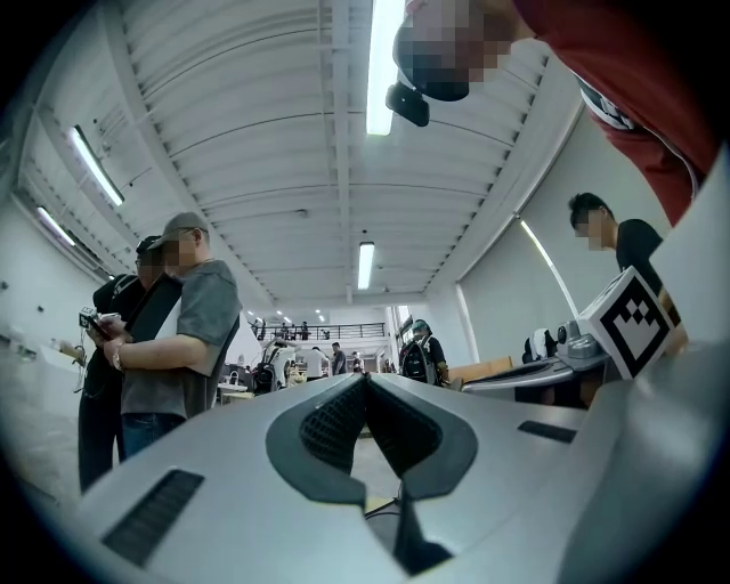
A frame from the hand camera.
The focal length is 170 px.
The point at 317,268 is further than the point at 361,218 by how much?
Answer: about 0.94 meters
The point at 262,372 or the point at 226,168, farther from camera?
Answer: the point at 262,372
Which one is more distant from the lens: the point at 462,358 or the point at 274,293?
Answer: the point at 274,293
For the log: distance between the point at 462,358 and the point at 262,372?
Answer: about 3.51 meters
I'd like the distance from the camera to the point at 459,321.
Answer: about 3.30 meters
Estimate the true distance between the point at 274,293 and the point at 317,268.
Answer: about 1.63 meters
